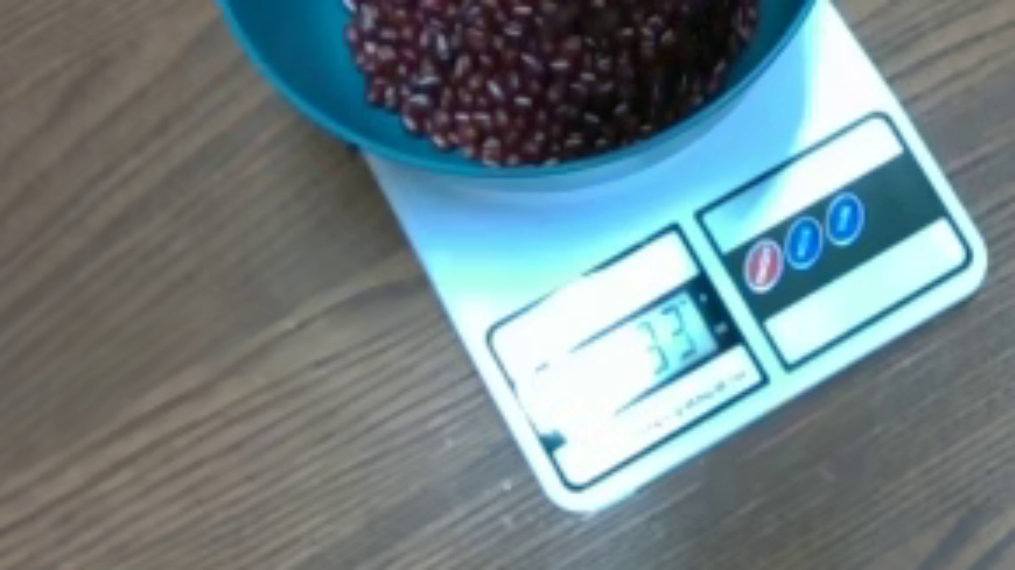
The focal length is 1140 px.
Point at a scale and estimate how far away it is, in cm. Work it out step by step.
Pixel: (670, 291)
Edges: (465, 345), (894, 101)
Span in the image = √((894 − 465)² + (345 − 101)²) = 494 px
Physical span ≈ 15.1 cm
Depth = focal length × physical span ÷ span in the image = 1140 × 15.1 ÷ 494 = 34.8 cm
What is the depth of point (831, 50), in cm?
35.7
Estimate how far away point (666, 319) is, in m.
0.34
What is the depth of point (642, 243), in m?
0.35
